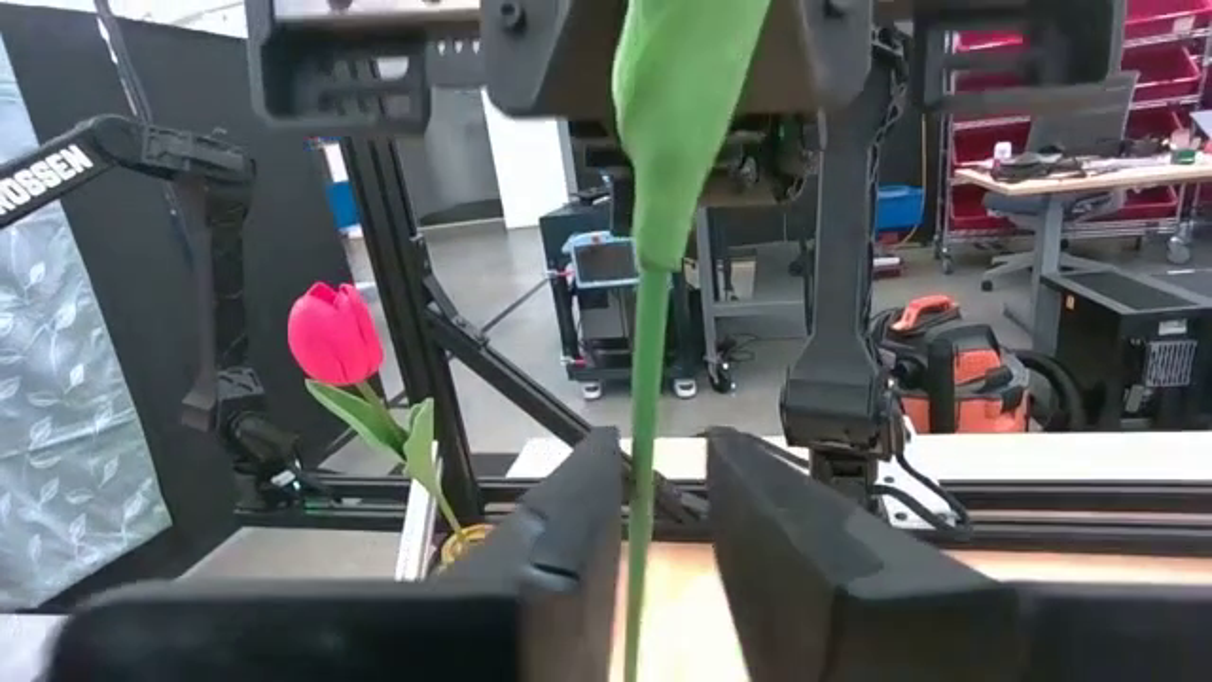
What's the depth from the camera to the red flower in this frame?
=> About 0.263 meters.
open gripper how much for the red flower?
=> About 0.037 meters.
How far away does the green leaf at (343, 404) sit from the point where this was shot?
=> About 0.305 meters.
